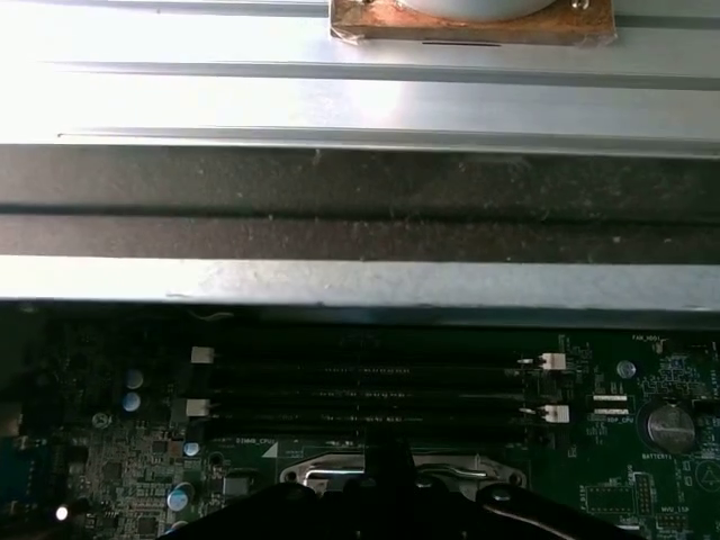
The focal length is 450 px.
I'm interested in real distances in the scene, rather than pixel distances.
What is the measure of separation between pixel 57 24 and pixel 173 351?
0.204 meters

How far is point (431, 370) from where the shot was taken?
19.3cm

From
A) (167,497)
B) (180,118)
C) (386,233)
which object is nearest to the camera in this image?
(386,233)

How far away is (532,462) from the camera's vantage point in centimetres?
18.8

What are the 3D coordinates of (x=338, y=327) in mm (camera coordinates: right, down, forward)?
(-10, 23, 196)

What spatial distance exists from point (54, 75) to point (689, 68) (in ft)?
1.169

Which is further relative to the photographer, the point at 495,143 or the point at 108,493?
the point at 495,143

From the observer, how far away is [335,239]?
0.052m

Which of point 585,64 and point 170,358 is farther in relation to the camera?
point 585,64

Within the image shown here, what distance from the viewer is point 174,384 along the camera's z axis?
0.192m

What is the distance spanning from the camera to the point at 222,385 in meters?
0.187

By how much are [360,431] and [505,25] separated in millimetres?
227

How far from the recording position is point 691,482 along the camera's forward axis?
188 mm

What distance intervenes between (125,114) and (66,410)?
0.506ft

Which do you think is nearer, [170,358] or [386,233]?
[386,233]

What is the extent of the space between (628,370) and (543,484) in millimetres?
63

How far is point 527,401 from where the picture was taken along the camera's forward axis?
190mm

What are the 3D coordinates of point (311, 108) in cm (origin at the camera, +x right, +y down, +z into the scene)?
(-2.7, -9.1, 24.2)

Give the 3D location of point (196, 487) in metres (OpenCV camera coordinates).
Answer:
(-0.068, 0.089, 0.184)

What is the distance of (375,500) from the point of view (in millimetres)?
101

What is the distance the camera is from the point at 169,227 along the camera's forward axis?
0.051 meters

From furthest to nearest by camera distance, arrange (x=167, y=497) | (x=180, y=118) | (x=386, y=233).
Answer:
1. (x=180, y=118)
2. (x=167, y=497)
3. (x=386, y=233)

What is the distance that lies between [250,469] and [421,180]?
0.172 m
